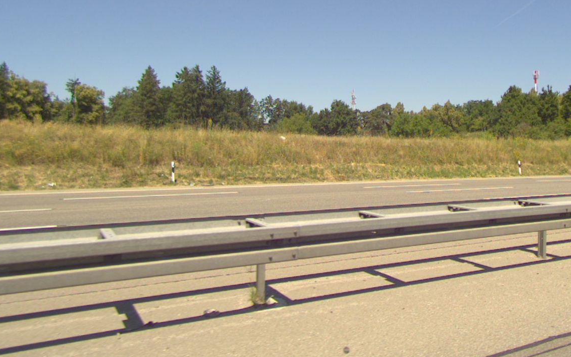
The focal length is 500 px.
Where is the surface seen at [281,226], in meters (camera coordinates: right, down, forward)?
(-0.02, 0.39, 4.30)

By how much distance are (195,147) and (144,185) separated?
16.6 ft

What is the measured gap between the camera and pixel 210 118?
2928 cm

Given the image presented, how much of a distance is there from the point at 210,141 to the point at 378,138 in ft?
39.2

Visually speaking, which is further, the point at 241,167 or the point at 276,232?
the point at 241,167

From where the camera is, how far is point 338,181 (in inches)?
916

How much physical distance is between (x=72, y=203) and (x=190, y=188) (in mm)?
6036

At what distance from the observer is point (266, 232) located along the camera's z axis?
13.9 feet

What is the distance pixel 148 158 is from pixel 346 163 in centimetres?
1133

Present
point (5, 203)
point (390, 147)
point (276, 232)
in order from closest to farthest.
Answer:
1. point (276, 232)
2. point (5, 203)
3. point (390, 147)

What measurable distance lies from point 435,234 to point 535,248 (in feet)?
8.33

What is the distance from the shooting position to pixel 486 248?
6.67 metres

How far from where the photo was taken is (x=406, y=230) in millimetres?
4943

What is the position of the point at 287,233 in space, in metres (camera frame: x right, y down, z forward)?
(0.03, 0.45, 4.34)

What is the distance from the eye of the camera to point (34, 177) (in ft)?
74.3

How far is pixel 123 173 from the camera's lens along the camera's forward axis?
24054 mm

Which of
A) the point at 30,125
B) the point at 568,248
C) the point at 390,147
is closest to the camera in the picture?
the point at 568,248

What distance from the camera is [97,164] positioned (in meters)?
24.3

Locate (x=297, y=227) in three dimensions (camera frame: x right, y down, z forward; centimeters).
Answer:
(11, 41, 437)

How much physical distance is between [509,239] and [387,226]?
342 cm

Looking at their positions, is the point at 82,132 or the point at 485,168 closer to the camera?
the point at 82,132

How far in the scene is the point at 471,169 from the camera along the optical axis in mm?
33328

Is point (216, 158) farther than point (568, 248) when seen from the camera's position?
Yes
